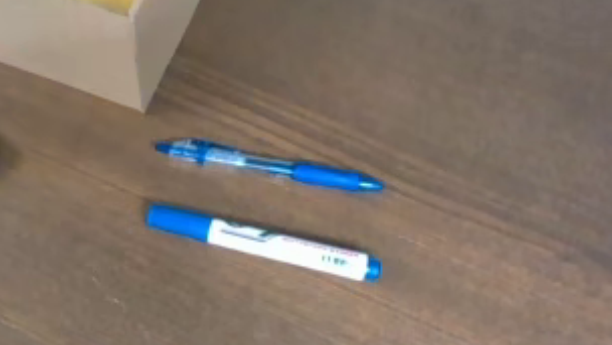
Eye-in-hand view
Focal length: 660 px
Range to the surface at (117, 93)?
16.2 in.
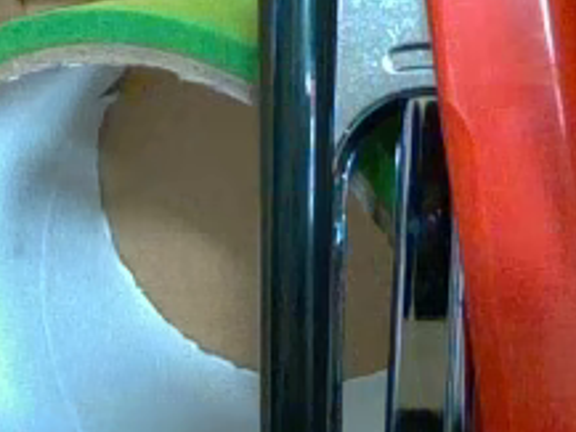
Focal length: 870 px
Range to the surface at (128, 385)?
6.4 in.
